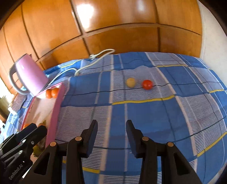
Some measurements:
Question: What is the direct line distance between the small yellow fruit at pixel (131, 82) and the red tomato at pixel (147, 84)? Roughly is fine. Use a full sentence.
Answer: In the real scene, the small yellow fruit at pixel (131, 82) and the red tomato at pixel (147, 84) are separated by 0.05 m, point to point.

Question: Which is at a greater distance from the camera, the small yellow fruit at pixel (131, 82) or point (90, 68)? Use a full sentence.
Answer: Between point (90, 68) and the small yellow fruit at pixel (131, 82), the one that lies farther from the camera is point (90, 68).

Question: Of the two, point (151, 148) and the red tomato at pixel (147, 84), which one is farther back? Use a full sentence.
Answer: Of the pair point (151, 148) and the red tomato at pixel (147, 84), the one farther out is the red tomato at pixel (147, 84).

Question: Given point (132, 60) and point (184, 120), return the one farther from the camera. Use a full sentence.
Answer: In this photo, of point (132, 60) and point (184, 120), the more distant one is point (132, 60).

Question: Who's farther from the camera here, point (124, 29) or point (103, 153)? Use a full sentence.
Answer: Between point (124, 29) and point (103, 153), the object deeper in the scene is point (124, 29).

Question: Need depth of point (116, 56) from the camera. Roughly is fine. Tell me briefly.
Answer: In camera coordinates, point (116, 56) has a depth of 0.39 m.

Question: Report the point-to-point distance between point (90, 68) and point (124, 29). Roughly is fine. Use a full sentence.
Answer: Point (124, 29) lies at a distance from point (90, 68) of about 0.26 m.

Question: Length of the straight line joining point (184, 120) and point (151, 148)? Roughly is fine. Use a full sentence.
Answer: A straight line from point (184, 120) to point (151, 148) would be 0.14 m long.

